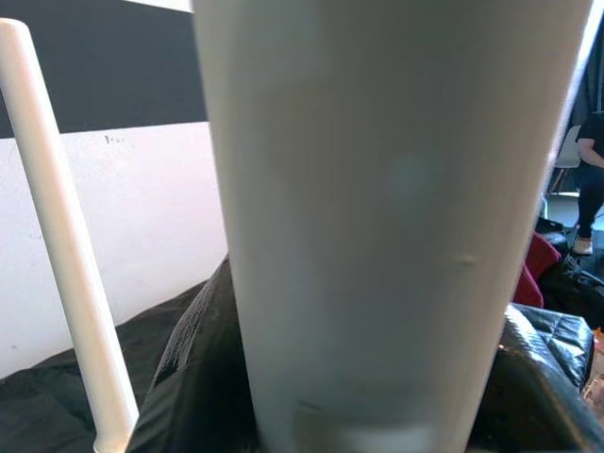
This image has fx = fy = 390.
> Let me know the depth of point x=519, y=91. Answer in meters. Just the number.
0.044
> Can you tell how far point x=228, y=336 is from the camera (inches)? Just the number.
2.4
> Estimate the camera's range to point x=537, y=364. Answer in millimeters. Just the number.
61
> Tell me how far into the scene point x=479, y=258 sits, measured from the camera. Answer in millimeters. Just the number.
54
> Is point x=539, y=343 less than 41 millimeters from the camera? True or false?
false
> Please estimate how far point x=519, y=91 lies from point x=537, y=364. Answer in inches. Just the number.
1.7
